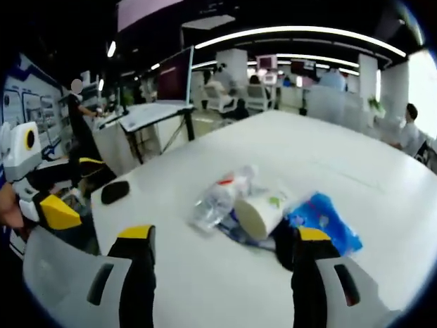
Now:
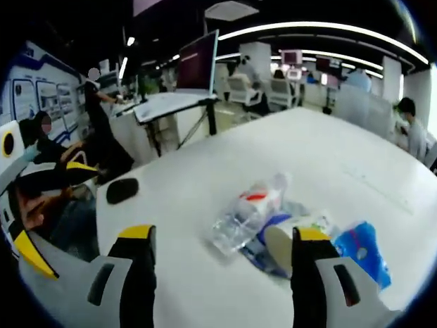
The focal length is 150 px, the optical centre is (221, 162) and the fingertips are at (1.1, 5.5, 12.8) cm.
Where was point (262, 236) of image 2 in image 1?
[234, 213]
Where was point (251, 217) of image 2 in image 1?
[222, 198]
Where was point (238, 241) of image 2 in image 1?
[214, 218]
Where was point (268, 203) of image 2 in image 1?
[236, 186]
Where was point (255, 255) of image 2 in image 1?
[230, 230]
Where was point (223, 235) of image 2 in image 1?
[202, 216]
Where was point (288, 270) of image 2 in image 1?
[259, 239]
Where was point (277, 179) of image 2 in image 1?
[245, 169]
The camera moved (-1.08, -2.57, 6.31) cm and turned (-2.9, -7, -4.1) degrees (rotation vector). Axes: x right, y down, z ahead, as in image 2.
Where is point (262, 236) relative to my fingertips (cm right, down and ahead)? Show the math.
In image 1: (234, 213)
Lens distortion: too large to triangulate
Depth ≈ 20.4 cm
Right of the camera ≈ 6.2 cm
Down from the camera ≈ 11.3 cm
Offset = (right, down, depth) - fingertips = (6.2, 11.3, 20.4) - (1.1, 5.5, 12.8) = (5.1, 5.8, 7.6) cm
Would closing now pinch that exact spot? no
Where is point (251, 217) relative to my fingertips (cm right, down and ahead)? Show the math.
In image 1: (222, 198)
Lens distortion: too large to triangulate
Depth ≈ 19.1 cm
Right of the camera ≈ 4.0 cm
Down from the camera ≈ 7.5 cm
Offset = (right, down, depth) - fingertips = (4.0, 7.5, 19.1) - (1.1, 5.5, 12.8) = (2.9, 2.0, 6.3) cm
Would closing now pinch that exact spot? no
